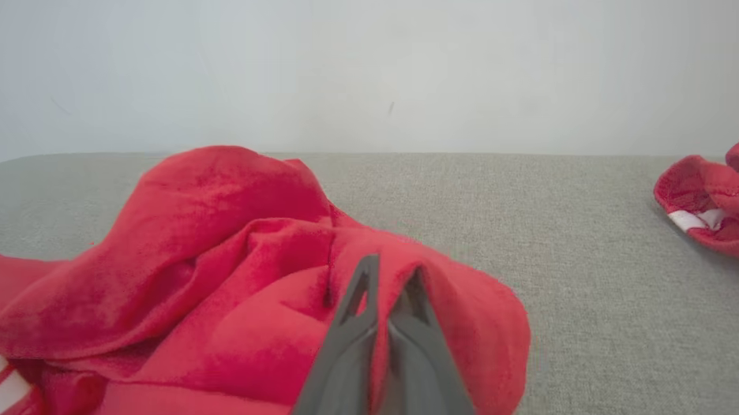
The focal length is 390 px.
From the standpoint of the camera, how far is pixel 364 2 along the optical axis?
1.664 feet

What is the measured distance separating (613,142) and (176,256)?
0.53 meters

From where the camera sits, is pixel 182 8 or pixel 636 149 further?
pixel 182 8

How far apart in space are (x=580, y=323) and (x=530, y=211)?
109 millimetres

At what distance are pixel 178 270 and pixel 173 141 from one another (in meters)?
0.58

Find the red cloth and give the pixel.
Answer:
(247,273)

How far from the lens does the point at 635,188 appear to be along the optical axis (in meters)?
0.30

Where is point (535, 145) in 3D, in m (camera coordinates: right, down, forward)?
(0.231, -0.086, 0.529)

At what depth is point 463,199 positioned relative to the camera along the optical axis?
307mm

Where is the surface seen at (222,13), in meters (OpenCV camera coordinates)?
(-0.195, -0.257, 0.559)

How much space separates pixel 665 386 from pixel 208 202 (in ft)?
0.74

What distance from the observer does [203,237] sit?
17.9 cm

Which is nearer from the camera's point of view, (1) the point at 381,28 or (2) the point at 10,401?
(2) the point at 10,401

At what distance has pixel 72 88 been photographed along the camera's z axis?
68.3 centimetres

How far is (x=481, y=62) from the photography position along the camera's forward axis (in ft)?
1.65

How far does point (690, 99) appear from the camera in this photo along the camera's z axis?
0.45 m

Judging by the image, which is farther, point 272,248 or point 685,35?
point 685,35

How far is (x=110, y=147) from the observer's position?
0.72 m
